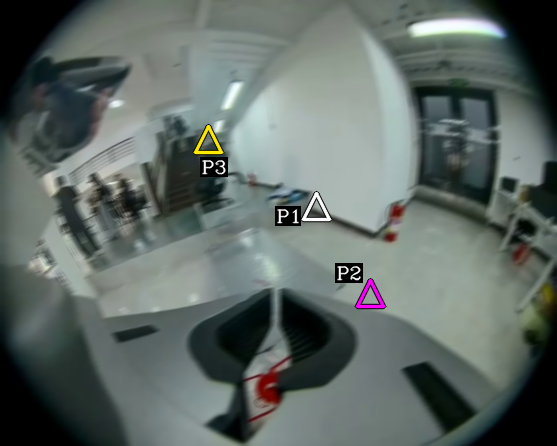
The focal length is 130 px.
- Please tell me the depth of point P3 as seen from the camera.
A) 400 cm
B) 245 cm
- A)
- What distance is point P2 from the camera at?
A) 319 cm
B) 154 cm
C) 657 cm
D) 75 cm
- D)
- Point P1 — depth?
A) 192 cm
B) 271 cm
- A)
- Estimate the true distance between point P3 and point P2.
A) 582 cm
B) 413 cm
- A)
